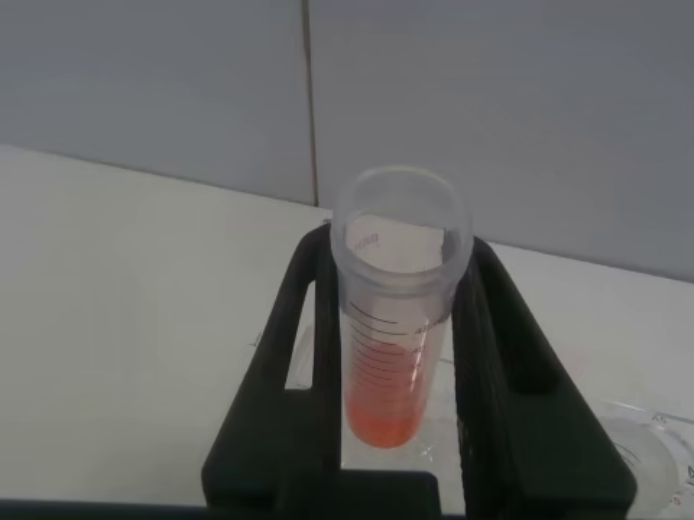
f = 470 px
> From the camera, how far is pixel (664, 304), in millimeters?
around 352 millimeters
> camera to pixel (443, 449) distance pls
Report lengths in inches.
around 11 inches
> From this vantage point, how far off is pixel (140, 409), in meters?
around 0.30 meters
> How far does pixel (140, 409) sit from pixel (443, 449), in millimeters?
around 189 millimeters
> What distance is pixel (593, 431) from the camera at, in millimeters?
around 71 millimeters
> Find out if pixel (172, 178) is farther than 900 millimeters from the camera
nope
